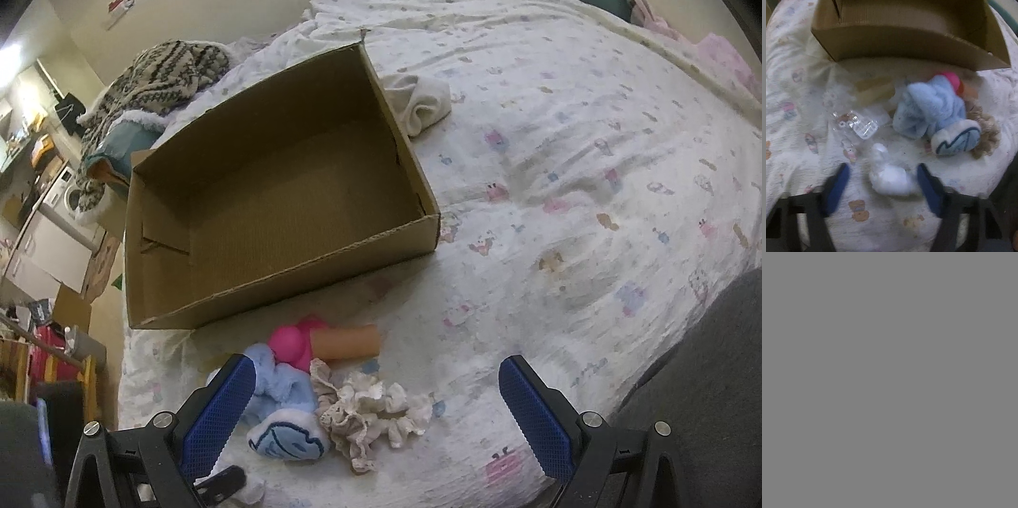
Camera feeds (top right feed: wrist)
Input: ok so the light-blue fluffy slipper at (932, 113) and the beige frilly scrunchie at (983, 134), which one is further away from the camera in this shot
Output: The beige frilly scrunchie
Input: Is the camera more than 5.1 centimetres away from pixel (797, 187)? Return a boolean.
Output: True
Input: What is the distance between the light-blue fluffy slipper at (932, 113) and the beige frilly scrunchie at (983, 134), measured point to point?
Output: 8.6 centimetres
Input: Say the depth of pixel (943, 213).
Output: 5.8 centimetres
Input: What's the distance to pixel (966, 152) from the camera position?
Output: 14.6 centimetres
Input: Give me the depth of pixel (862, 116).
Output: 13.8 centimetres
